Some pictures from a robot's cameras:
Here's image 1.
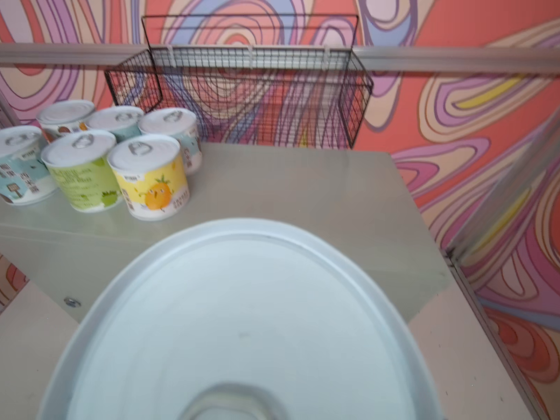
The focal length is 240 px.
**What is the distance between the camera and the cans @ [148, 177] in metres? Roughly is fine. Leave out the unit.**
0.22

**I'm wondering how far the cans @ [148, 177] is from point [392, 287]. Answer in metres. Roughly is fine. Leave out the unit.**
0.27

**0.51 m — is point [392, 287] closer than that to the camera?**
Yes.

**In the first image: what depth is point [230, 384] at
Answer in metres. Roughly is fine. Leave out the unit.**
0.13

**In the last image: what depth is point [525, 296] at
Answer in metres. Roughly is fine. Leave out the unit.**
0.58

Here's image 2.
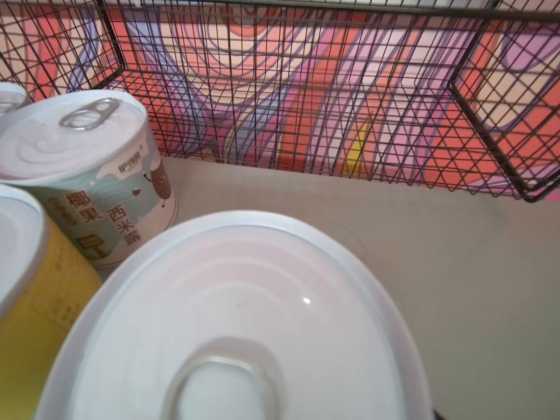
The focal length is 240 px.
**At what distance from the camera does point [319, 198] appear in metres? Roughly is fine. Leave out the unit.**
0.17

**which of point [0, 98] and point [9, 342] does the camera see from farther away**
point [0, 98]

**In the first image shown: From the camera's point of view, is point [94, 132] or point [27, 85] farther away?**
point [27, 85]

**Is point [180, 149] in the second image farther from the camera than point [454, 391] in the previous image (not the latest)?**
No.

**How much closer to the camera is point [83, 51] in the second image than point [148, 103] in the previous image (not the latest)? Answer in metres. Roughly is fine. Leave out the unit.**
0.22

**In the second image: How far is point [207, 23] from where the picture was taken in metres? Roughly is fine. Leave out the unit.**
0.27

